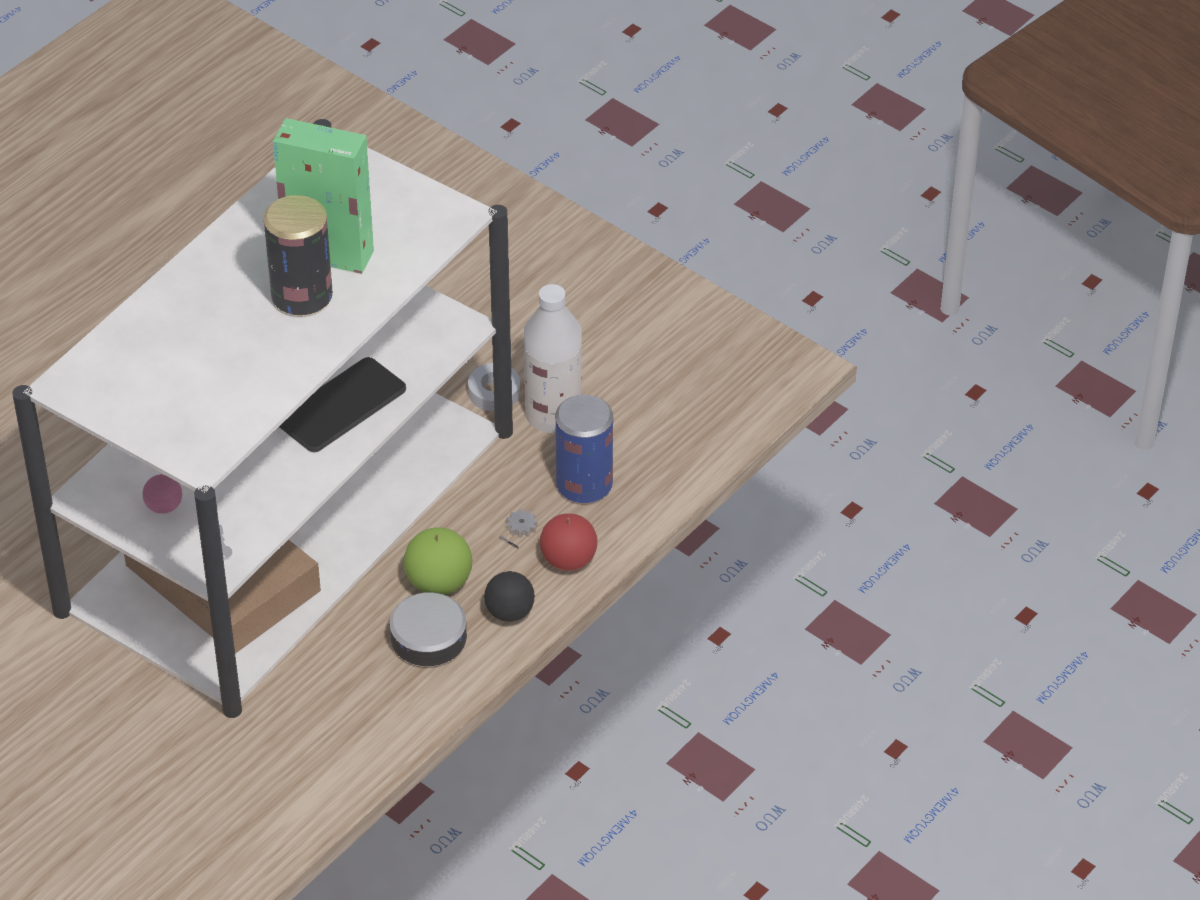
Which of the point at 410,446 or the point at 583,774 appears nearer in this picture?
the point at 410,446

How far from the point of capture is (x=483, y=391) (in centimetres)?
394.7

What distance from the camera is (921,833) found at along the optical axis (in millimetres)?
4362

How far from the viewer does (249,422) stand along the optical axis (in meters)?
3.449

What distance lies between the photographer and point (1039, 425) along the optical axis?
485.5 centimetres

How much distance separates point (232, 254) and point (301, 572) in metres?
0.367

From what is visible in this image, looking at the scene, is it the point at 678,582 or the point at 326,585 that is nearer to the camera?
the point at 326,585

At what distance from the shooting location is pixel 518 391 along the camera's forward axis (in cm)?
395.7

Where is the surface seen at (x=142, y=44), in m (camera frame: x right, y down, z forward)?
(-0.605, -0.536, 4.398)

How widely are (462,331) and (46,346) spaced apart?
0.565 metres

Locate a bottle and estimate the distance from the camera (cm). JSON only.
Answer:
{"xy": [551, 358], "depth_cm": 383.5}

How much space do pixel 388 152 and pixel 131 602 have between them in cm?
79.7

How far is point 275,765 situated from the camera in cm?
359.7

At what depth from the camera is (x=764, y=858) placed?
14.220 ft

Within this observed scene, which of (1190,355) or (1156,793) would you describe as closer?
(1156,793)

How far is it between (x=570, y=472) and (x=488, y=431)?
152 mm

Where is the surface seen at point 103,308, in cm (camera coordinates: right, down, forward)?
(-60.7, -17.3, 406.6)

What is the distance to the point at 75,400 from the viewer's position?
3469 millimetres
